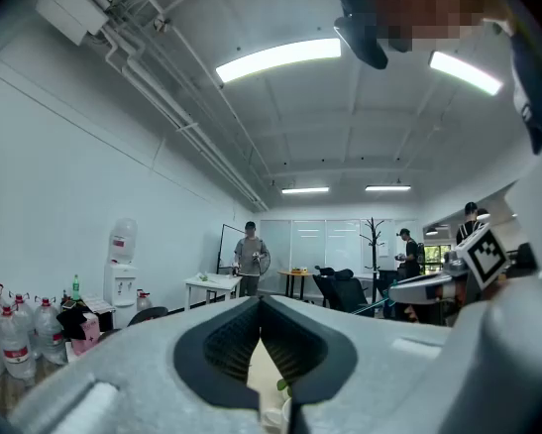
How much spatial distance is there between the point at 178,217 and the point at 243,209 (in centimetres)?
243.7

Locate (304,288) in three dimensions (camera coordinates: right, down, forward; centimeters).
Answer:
(100.2, 208.3, 405.1)

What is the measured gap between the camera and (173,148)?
206.0 centimetres

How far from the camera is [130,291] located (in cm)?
111.7

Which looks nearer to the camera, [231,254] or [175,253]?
[175,253]

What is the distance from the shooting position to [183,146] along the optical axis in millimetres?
2273

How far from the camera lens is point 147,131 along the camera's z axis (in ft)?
5.103

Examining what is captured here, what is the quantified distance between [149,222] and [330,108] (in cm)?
357.7

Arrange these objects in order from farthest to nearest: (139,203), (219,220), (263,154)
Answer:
(263,154) > (219,220) > (139,203)

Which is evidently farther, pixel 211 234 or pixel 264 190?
pixel 264 190

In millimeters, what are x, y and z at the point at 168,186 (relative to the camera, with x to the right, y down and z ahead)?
(-1556, -484, 1999)

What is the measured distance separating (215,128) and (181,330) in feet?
11.848

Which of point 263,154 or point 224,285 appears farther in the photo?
point 263,154

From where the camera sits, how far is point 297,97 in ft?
7.503

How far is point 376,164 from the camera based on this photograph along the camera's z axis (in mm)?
3581

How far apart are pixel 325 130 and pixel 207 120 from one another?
2467mm

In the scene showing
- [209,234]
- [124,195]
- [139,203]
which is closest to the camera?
[124,195]

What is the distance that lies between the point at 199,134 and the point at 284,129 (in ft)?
5.485

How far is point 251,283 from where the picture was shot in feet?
7.976

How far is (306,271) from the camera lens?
3.864 metres

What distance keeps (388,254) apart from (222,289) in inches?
187.41

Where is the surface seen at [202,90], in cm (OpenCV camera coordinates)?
(-110.1, -214.2, 195.6)

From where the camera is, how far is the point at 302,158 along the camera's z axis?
398.2cm
